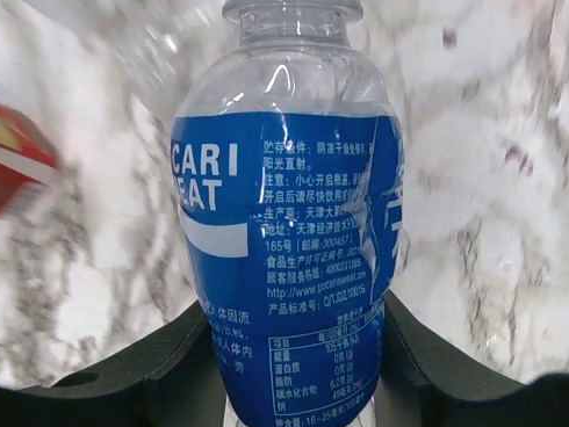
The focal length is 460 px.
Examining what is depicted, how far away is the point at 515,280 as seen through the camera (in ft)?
0.857

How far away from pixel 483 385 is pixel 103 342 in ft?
0.989

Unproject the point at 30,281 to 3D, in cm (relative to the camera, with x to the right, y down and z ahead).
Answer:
(-17.8, 4.8, 33.2)

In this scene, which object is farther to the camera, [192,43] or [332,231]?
[192,43]

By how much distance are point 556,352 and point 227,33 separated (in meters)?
0.288

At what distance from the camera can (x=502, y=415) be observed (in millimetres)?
41

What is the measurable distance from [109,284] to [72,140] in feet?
0.337

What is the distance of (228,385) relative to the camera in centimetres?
10.5

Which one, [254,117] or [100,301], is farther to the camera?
[100,301]

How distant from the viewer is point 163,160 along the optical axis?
12.33 inches

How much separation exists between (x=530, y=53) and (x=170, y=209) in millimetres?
246

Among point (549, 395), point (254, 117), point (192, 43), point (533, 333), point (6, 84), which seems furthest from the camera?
point (6, 84)

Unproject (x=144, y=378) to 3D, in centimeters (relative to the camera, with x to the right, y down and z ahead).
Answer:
(-2.3, 2.8, 7.6)

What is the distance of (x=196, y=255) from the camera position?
0.101 metres

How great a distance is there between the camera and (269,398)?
98mm

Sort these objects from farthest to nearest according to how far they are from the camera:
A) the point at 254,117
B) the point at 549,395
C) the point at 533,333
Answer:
the point at 533,333
the point at 254,117
the point at 549,395

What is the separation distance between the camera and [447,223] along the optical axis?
27.1cm

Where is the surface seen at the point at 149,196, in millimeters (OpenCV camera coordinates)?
(-90, -11, 314)

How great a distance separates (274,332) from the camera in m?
0.094

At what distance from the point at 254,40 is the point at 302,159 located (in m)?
0.033

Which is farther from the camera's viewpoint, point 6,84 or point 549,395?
point 6,84

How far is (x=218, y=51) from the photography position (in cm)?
30.7
